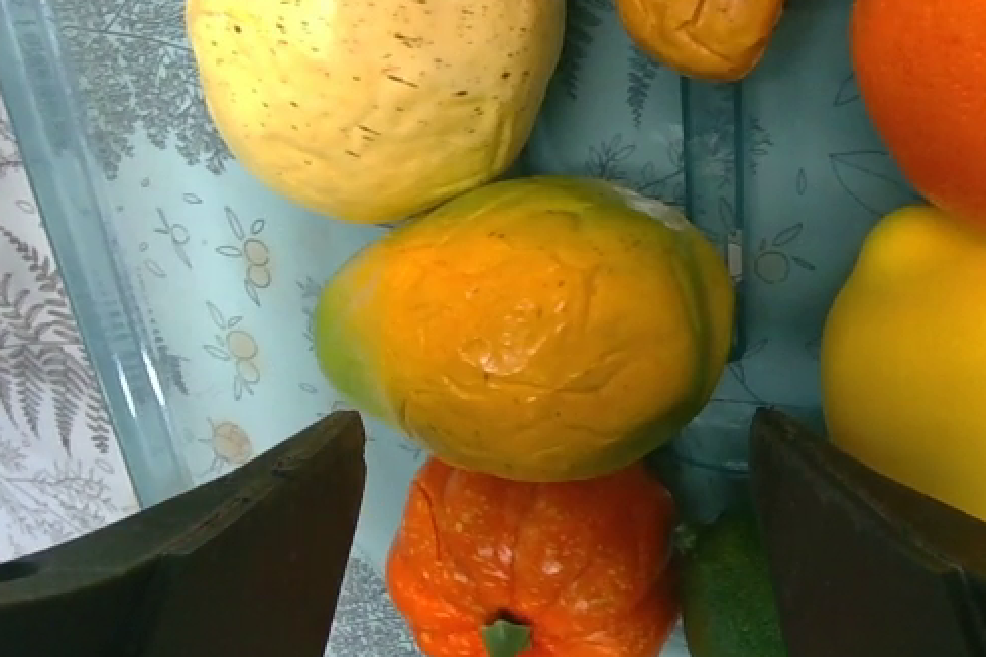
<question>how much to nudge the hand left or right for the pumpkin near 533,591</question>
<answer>Left: 0.6 cm.</answer>
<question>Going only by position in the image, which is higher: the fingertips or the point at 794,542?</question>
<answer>The fingertips.</answer>
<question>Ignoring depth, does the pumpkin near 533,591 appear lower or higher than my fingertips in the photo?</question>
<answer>Lower.</answer>
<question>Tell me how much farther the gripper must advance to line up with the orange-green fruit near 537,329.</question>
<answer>~0.7 cm.</answer>
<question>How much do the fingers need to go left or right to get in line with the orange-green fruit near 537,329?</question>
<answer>Left: 0.3 cm.</answer>
